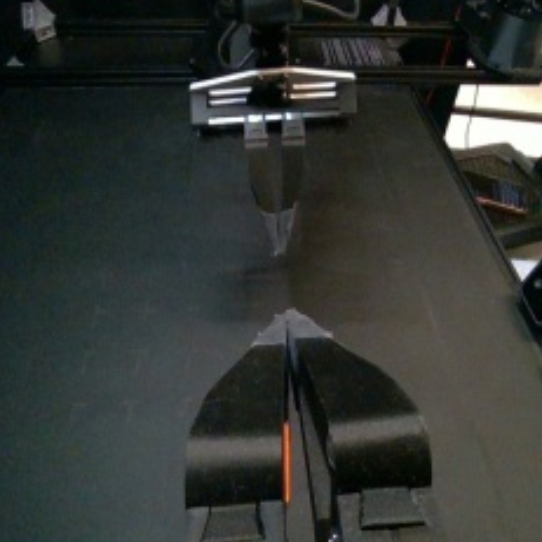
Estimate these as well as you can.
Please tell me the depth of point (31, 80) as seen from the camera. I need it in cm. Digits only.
65.8

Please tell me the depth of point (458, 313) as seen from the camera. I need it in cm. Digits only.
41.3

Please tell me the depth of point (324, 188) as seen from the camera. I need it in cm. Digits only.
52.7

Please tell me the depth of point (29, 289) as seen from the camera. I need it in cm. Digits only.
41.1

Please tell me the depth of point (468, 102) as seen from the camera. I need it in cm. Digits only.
136.8

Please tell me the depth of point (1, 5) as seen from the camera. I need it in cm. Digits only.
68.2

